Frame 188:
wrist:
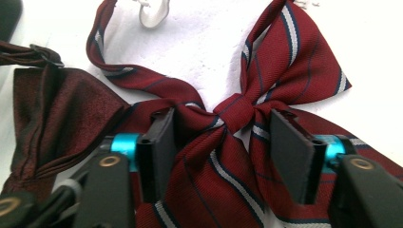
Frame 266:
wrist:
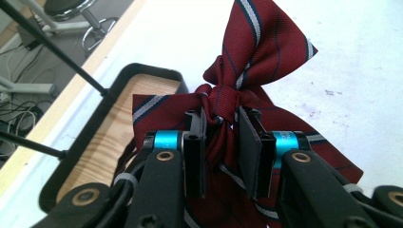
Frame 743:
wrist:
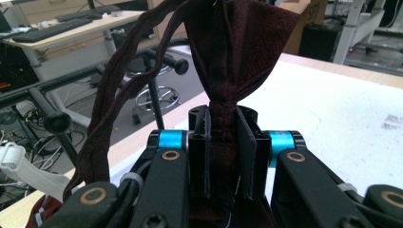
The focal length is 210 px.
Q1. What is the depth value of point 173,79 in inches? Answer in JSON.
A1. {"value_in": 76.8}

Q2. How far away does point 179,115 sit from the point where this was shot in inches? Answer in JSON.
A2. {"value_in": 17.2}

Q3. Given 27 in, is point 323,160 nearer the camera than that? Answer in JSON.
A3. {"value": true}

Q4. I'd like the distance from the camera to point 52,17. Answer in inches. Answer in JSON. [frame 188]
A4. {"value_in": 4.8}

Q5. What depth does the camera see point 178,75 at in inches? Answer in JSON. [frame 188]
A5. {"value_in": 4.6}

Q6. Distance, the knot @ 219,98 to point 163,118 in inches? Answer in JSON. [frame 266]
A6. {"value_in": 1.1}

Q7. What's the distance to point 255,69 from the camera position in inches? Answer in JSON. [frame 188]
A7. {"value_in": 3.9}

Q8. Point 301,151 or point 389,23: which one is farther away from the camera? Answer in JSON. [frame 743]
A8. {"value": "point 389,23"}

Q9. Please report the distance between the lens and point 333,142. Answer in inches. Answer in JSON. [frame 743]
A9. {"value_in": 12.9}

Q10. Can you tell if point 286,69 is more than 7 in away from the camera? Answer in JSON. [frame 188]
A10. {"value": false}

